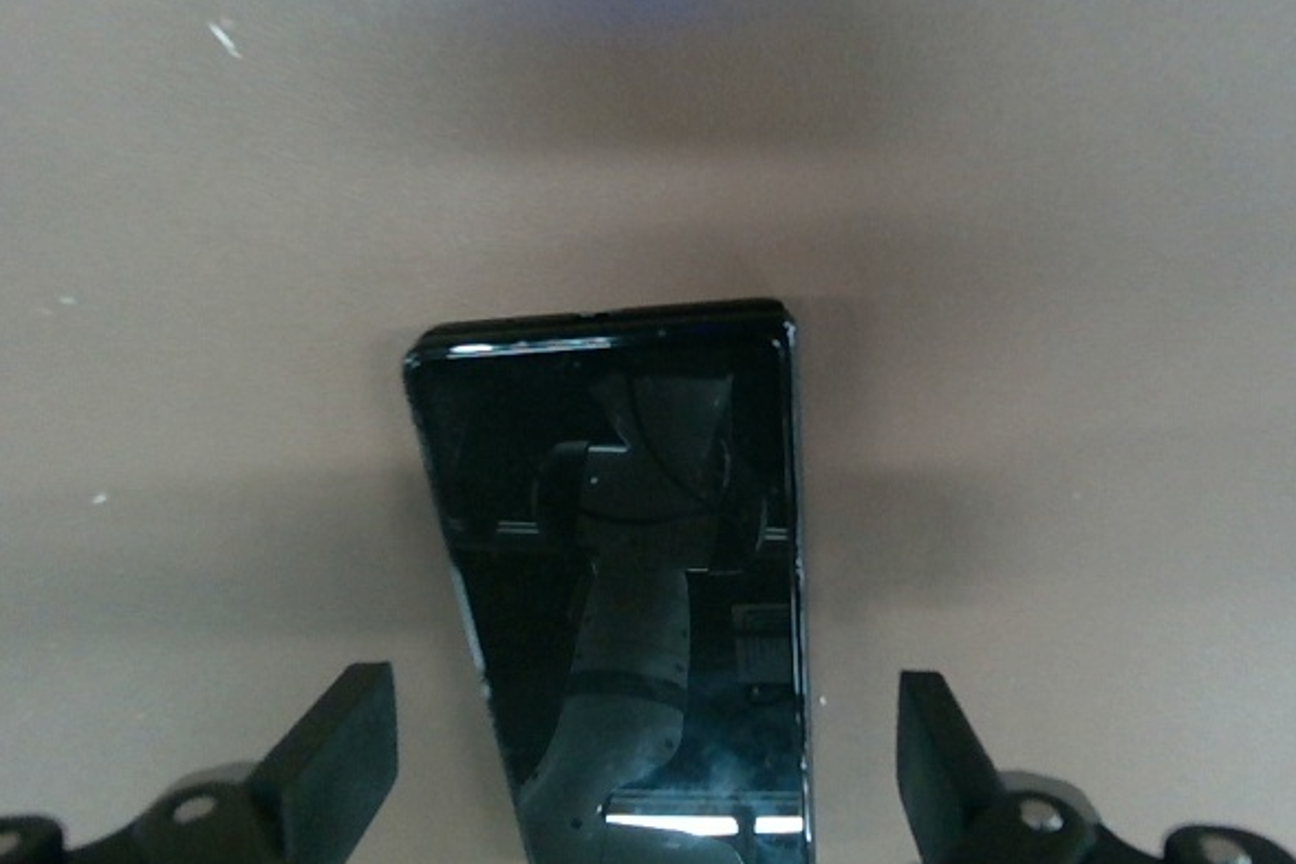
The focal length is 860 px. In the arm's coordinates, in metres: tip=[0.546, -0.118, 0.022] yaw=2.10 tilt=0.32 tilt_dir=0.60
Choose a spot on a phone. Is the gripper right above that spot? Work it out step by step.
Phone: at (629, 574)
Spot straight below the gripper: (656, 639)
Error right in the picture ≈ -0.005 m
Error up in the picture ≈ 0.017 m
Picture right, in the arm's axes = (cos(yaw), sin(yaw)) = (cos(2.10), sin(2.10)) = (-0.505, 0.863)
Picture up, in the arm's axes = (-sin(yaw), cos(yaw)) = (-0.863, -0.505)
Move = error right * picture right + error up * picture up = -0.005 * (-0.505, 0.863) + 0.017 * (-0.863, -0.505) = (-0.012, -0.013) m
New position = tip + move = (0.546, -0.118) + (-0.012, -0.013) = (0.534, -0.131) m
Length of the move = sqrt((-0.012)^2 + (-0.013)^2) = 0.018 m
Lined up (within 0.02 m)? 0.018 < 0.02, so yes
